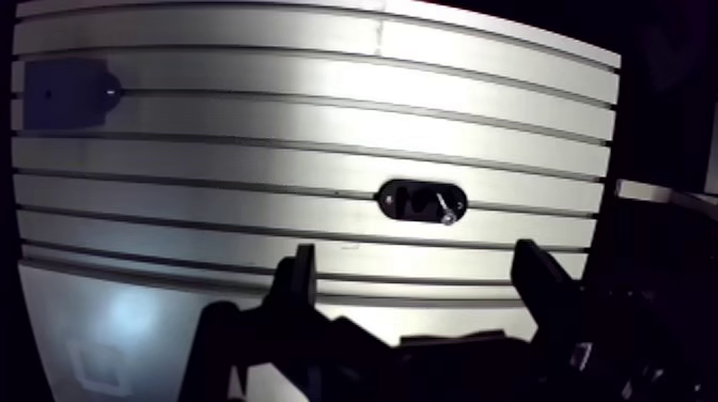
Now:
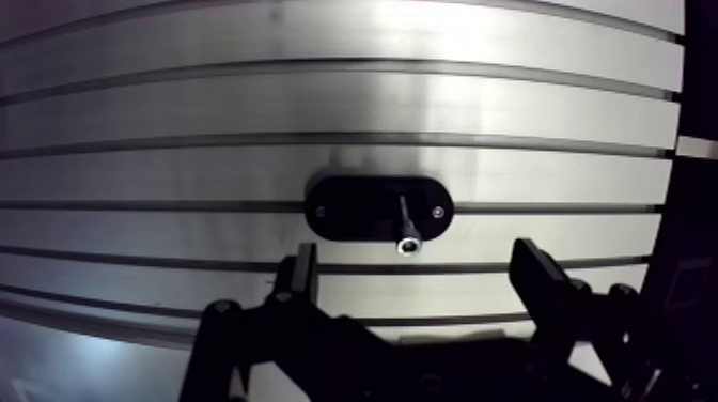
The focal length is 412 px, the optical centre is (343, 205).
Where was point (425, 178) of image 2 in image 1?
[451, 184]
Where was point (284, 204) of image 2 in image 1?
[364, 194]
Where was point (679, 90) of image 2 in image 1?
[610, 139]
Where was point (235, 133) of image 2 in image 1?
[337, 143]
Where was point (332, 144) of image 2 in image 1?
[398, 158]
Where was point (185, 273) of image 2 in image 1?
[278, 241]
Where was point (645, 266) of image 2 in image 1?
[586, 255]
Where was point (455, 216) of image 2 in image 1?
[468, 210]
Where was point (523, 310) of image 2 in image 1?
[505, 280]
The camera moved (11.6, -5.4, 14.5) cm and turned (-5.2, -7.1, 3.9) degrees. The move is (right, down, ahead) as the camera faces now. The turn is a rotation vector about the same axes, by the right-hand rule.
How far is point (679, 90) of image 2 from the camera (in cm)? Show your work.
Match in image 1: (610, 139)
Lens distortion: too large to triangulate
Depth by eye ~ 24.8 cm
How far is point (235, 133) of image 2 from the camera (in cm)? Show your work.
Match in image 1: (337, 143)
Lens distortion: small
Corrected for the turn = (337, 143) rotated by (5.2, 7.1, -3.9) degrees = (383, 102)
Shift in x = 383 - 235 = 148 px
Pixels from centre = 383 - 343 = 40 px
Depth = (focal length * move right - pixels from centre * move ahead) / shift = (412 * 11.6 - 40 * 14.5) / 148 = (4779.2 - 580) / 148 = 4199.2 / 148 = 28.4 cm
